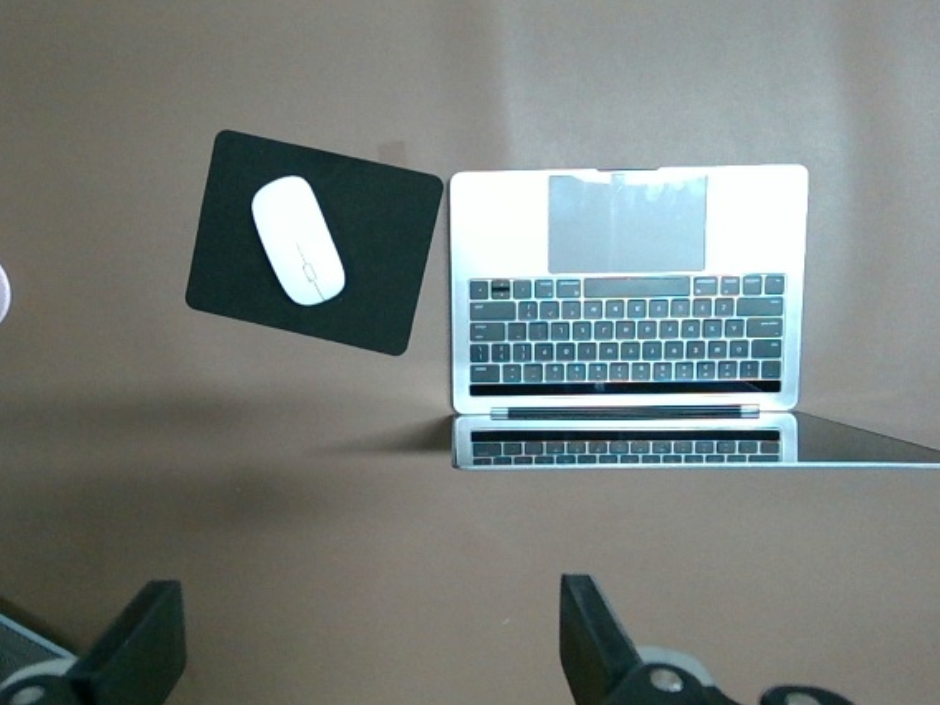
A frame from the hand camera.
<question>From the camera's perspective on the wrist, up or down to point at the laptop near (626,303)?</question>
<answer>Camera frame says up.</answer>
<question>how far do I still have to push forward to be even with the laptop near (626,303)
Give it in inches.</question>
<answer>15.8 inches or so.</answer>
<question>Relative to my fingertips, how far to the side is the laptop near (626,303)? Give it in inches.</question>
<answer>Close to 7.6 inches to the right.</answer>
